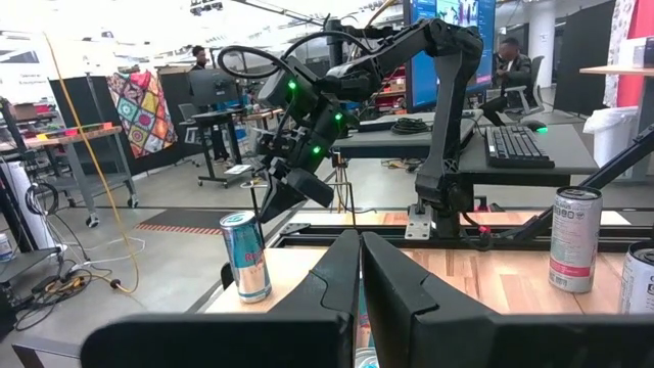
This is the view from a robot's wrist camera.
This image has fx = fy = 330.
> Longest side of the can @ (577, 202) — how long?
15.9 cm.
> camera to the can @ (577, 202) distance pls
Maybe 45.7 cm.
